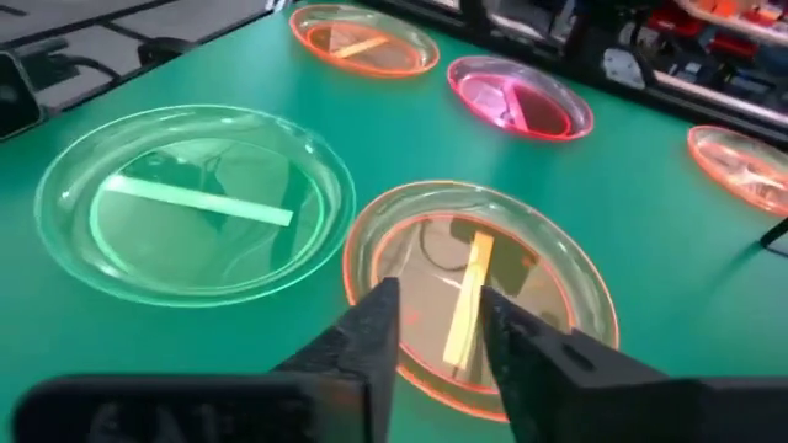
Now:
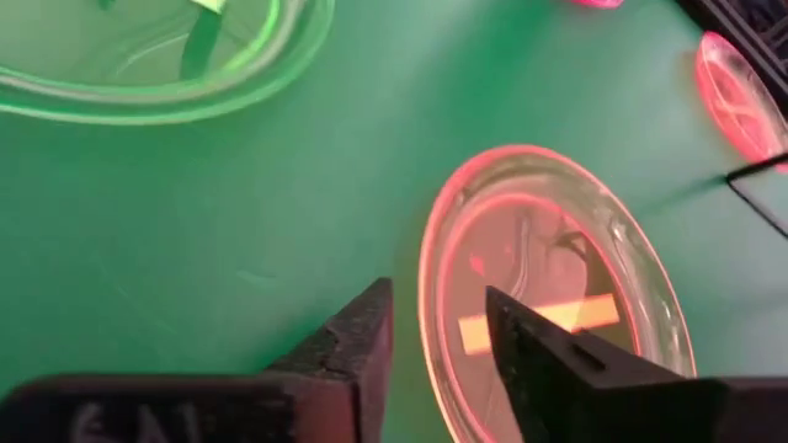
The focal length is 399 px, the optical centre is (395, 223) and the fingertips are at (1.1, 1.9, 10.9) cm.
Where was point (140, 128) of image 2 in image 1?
[245, 303]
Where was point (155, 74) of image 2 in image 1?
[252, 270]
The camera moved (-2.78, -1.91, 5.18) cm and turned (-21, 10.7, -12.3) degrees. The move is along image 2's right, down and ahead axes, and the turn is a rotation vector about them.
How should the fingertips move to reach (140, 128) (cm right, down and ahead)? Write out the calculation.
In image 1: (245, 303)
Lens distortion: small, but the shift is too small to rely on once the turn is undone
Depth by eye: about 11.8 cm
Right of the camera = (x - centre x) * depth / focal length = (140 - 395) * 11.8 / 399 = -7.5 cm
Down from the camera = (y - centre y) * depth / focal length = (128 - 223) * 11.8 / 399 = -2.8 cm
Offset = (right, down, depth) - fingertips = (-7.5, -2.8, 11.8) - (1.1, 1.9, 10.9) = (-8.6, -4.7, 0.9) cm
Between the fingers? no
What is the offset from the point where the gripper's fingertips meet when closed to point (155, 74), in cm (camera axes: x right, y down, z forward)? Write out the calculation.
In image 1: (252, 270)
Lens distortion: small
With the camera's turn undone = (252, 270) rotated by (21, -10.7, 12.3) degrees = (161, 74)
Parallax in x = 161 - 155 = 6 px, too small to triangulate
Depth by eye: about 12.5 cm
Right of the camera = (x - centre x) * depth / focal length = (155 - 395) * 12.5 / 399 = -7.5 cm
Down from the camera = (y - centre y) * depth / focal length = (74 - 223) * 12.5 / 399 = -4.7 cm
Offset = (right, down, depth) - fingertips = (-7.5, -4.7, 12.5) - (1.1, 1.9, 10.9) = (-8.6, -6.6, 1.6) cm
Between the fingers? no
